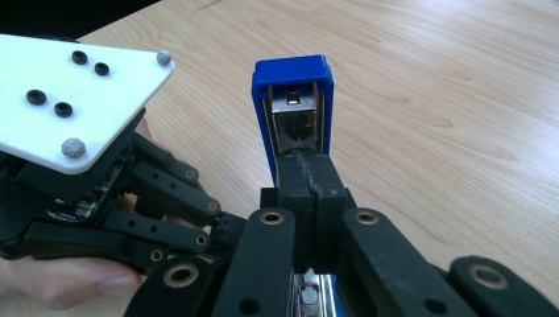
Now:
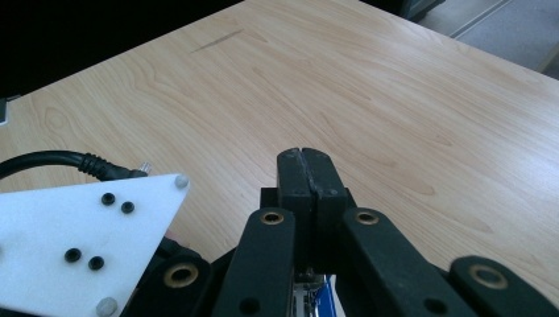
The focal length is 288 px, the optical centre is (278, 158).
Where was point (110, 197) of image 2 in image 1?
[81, 55]
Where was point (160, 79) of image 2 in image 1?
[163, 37]
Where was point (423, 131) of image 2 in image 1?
[439, 68]
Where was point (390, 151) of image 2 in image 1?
[403, 88]
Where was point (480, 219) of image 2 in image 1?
[503, 149]
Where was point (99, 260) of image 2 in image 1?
[66, 107]
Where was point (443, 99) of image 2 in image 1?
[461, 37]
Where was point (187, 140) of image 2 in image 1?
[191, 89]
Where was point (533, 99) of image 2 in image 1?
out of view
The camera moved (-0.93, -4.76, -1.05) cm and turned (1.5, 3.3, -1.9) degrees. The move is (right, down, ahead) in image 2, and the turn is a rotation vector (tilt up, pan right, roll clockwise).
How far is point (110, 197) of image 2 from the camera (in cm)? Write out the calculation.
Match in image 1: (81, 55)
Lens distortion: small
With the camera's turn undone = (81, 55) rotated by (-1.5, -3.3, 1.9) degrees = (61, 52)
Parallax in y = 52 − 197 = -145 px
Pixels from centre = 52 − 158 = -106 px
Depth = (focal length × move down − pixels from centre × move ahead) ÷ parallax = (288 × (-4.76) − (-106) × (-1.05)) ÷ (-145) = (-1370.88 − 111.3) ÷ (-145) = -1482.18 ÷ (-145) = 10.2 cm
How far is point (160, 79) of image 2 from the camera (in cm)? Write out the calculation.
Match in image 1: (163, 37)
Lens distortion: small
With the camera's turn undone = (163, 37) rotated by (-1.5, -3.3, 1.9) degrees = (149, 39)
Parallax in y = 39 − 79 = -40 px
Pixels from centre = 39 − 158 = -119 px
Depth = (focal length × move down − pixels from centre × move ahead) ÷ parallax = (288 × (-4.76) − (-119) × (-1.05)) ÷ (-40) = (-1370.88 − 124.95) ÷ (-40) = -1495.83 ÷ (-40) = 37.4 cm
